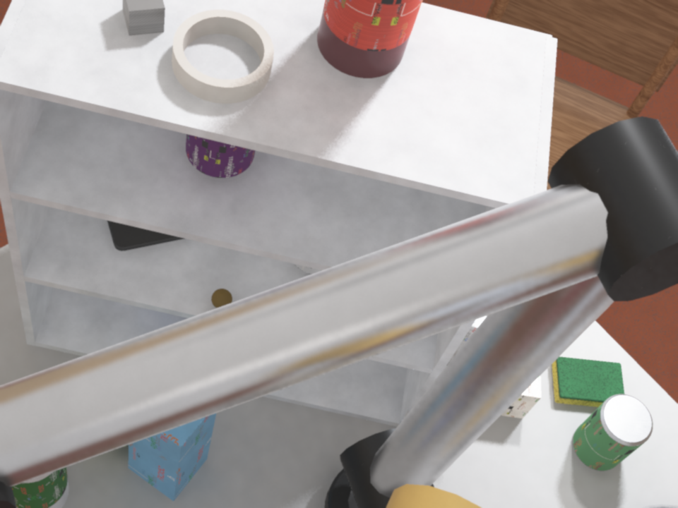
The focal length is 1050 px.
From where the picture was taken, the point at column 537, row 382 is about 5 feet away.
From the camera, the ball seen at column 221, row 298 is more distant than the point at column 5, row 47 by 1 foot.
The can seen at column 612, row 432 lies at roughly 5 feet from the camera.
The sponge seen at column 585, row 381 appears at a camera distance of 5 feet.
As far as I can tell, the point at column 580, row 89 is 8 feet from the camera.
The camera sees the block seen at column 144, row 16 at a depth of 3 feet.
